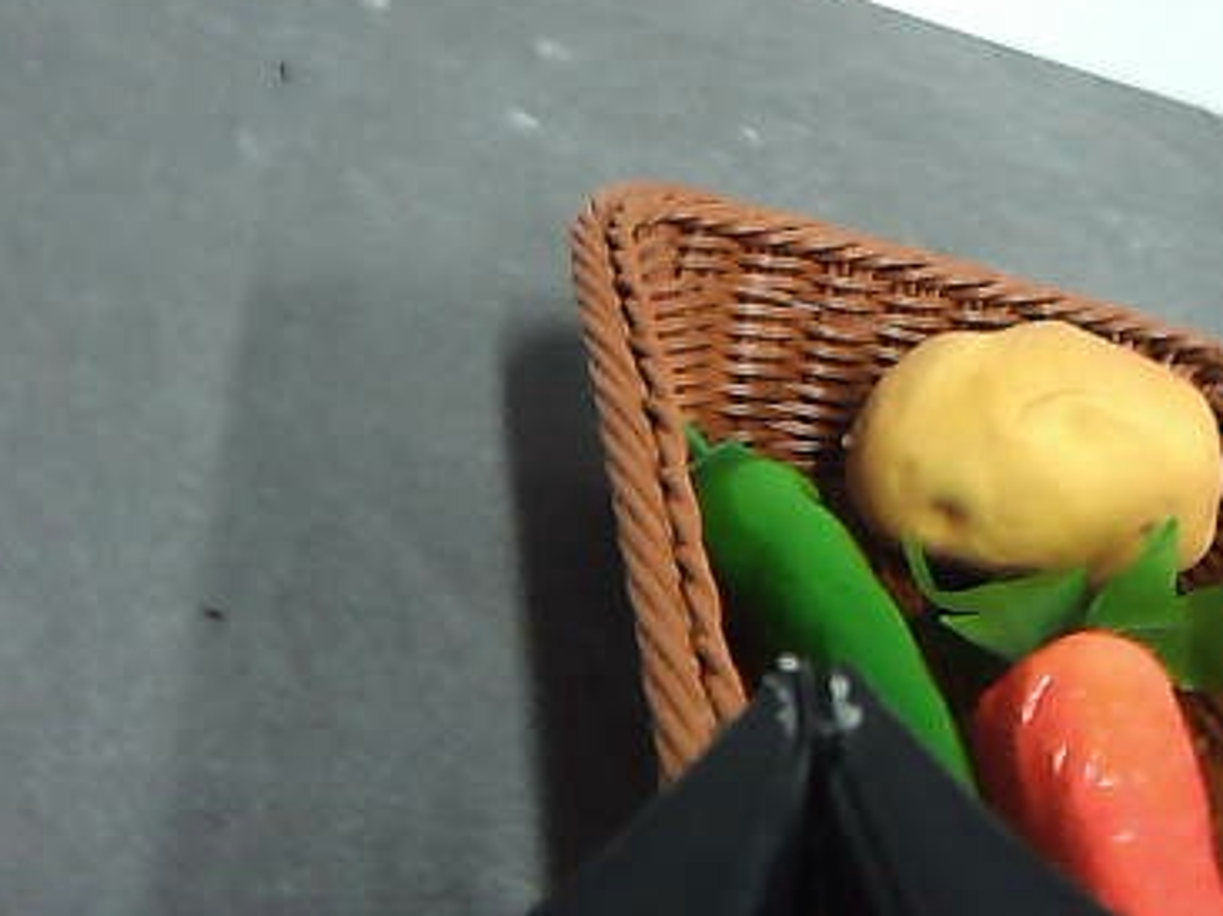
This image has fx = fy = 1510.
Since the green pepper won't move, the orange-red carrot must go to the left in the image to meet it.
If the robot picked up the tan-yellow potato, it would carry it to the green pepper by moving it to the left in the frame.
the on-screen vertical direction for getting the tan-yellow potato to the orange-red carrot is down
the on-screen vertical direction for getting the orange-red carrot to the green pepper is up
